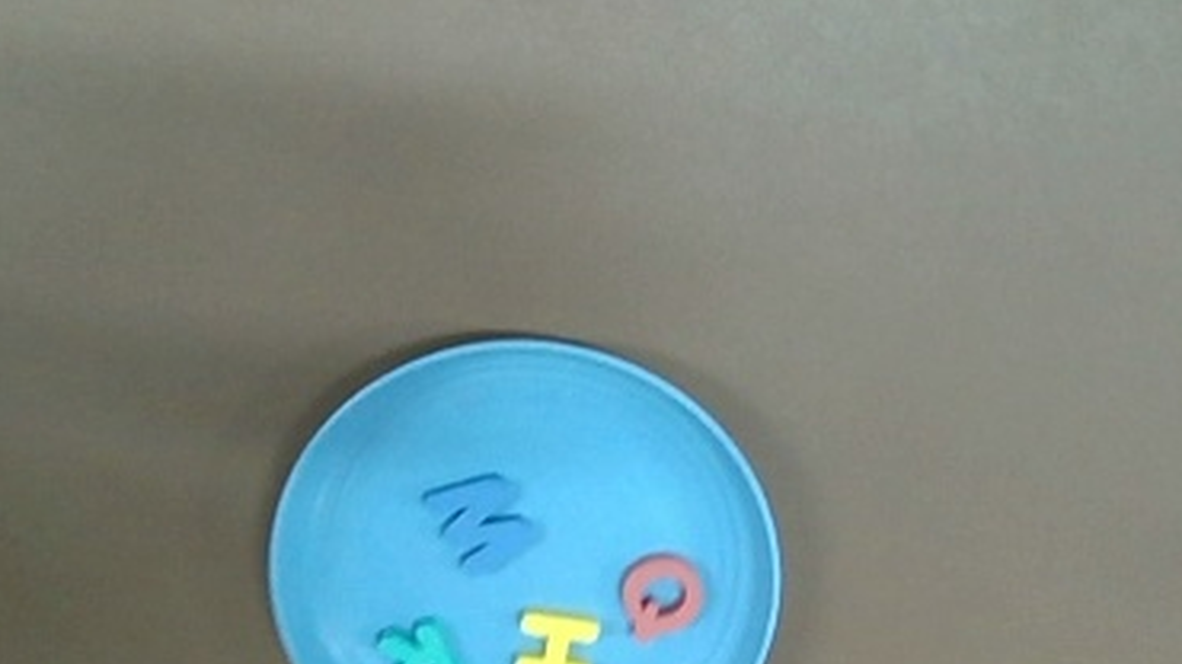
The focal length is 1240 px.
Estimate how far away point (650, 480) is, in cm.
48.2
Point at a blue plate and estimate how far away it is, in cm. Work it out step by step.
Position in the image: (528, 557)
Endpoints: (269, 573), (777, 573)
Size in the image = 777 − 269 = 508 px
Physical size ≈ 19.6 cm
Distance = focal length × physical size ÷ size in the image = 1240 × 19.6 ÷ 508 = 47.8 cm
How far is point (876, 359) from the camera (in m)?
0.470
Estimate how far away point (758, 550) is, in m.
0.480
